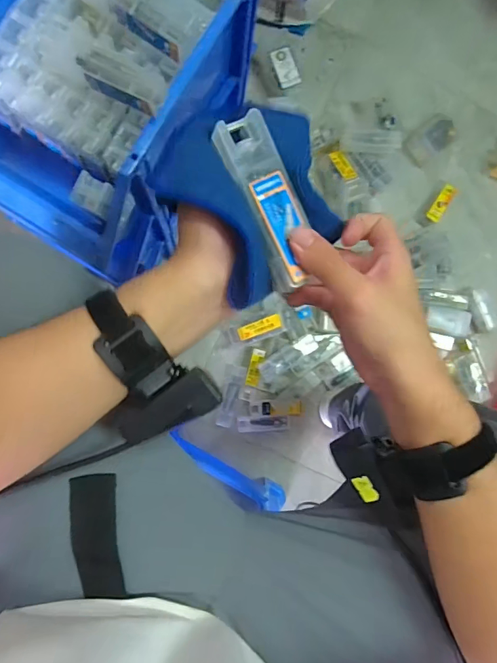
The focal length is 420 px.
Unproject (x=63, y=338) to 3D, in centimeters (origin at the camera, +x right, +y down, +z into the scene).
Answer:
(-12.4, 0.6, 28.3)

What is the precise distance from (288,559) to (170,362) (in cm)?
19.6

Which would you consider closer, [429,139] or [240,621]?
[240,621]

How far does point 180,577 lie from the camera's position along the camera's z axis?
0.325 meters

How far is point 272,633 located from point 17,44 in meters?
0.582

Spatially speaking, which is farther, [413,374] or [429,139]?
[429,139]

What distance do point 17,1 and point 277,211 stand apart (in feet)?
1.186

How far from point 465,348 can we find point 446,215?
10.22 inches

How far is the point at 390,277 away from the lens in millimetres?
278

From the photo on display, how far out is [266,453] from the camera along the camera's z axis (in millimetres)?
816

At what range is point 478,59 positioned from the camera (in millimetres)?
945

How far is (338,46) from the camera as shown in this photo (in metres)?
0.824

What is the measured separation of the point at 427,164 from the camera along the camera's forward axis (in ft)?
2.733

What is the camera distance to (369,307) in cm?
26.5

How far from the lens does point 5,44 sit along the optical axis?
425 mm

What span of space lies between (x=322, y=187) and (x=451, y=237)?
0.881 ft

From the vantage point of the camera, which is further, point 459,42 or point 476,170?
point 459,42

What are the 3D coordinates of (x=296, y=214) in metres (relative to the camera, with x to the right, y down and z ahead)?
(0.032, -0.076, 0.288)

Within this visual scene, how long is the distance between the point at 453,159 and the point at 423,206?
0.101 meters

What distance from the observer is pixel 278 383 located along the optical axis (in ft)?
2.607

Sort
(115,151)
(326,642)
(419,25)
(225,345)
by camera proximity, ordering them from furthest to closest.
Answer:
(419,25)
(225,345)
(115,151)
(326,642)

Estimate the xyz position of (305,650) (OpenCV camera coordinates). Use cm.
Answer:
(4.6, 25.9, 32.3)

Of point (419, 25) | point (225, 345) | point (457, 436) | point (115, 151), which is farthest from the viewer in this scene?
point (419, 25)
